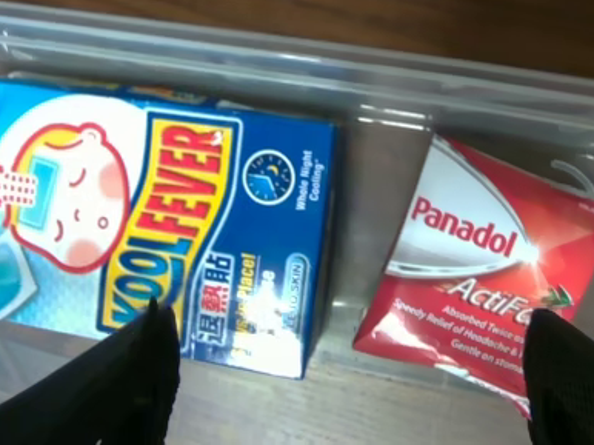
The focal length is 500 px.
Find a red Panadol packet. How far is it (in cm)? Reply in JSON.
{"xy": [503, 237], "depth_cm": 18.8}
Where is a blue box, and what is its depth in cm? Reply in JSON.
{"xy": [117, 199], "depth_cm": 20.1}
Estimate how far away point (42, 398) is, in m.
0.060
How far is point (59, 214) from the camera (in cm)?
20.5
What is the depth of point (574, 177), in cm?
21.3
